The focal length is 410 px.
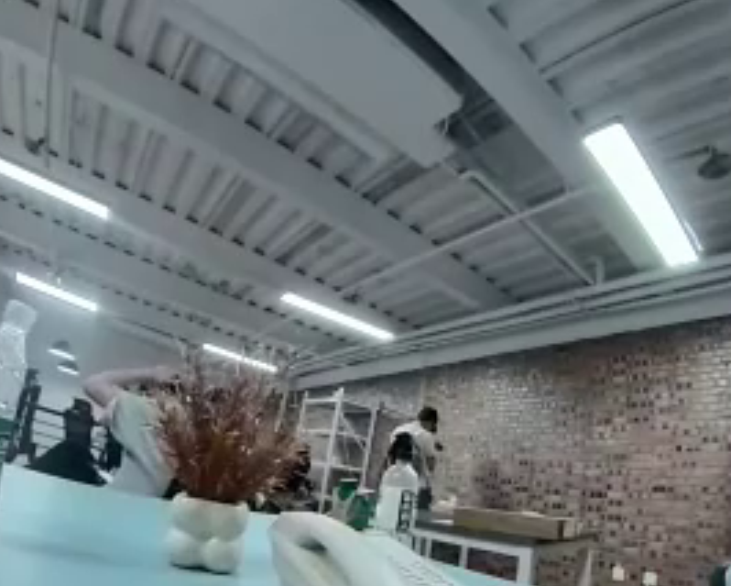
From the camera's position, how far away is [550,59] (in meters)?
2.01

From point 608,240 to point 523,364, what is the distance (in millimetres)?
1655

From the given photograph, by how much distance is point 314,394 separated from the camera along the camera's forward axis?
6309 millimetres

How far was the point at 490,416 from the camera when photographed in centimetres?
410.2

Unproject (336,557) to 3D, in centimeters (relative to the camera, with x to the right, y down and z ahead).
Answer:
(-4.1, 24.6, 35.6)

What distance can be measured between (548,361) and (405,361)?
1.92m

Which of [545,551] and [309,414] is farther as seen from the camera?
[309,414]

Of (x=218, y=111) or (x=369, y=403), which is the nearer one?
(x=218, y=111)

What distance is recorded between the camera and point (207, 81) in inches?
107.86

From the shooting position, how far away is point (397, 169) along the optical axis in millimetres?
3090

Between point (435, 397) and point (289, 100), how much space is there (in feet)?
11.56

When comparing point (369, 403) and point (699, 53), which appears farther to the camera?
point (369, 403)

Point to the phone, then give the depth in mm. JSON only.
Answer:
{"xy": [347, 565], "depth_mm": 343}

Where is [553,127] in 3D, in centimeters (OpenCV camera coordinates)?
(88.9, -87.6, 194.6)

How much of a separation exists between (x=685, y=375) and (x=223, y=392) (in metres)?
3.48

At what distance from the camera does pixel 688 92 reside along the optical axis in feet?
5.84

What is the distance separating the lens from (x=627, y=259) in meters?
3.03

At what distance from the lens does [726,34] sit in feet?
4.69
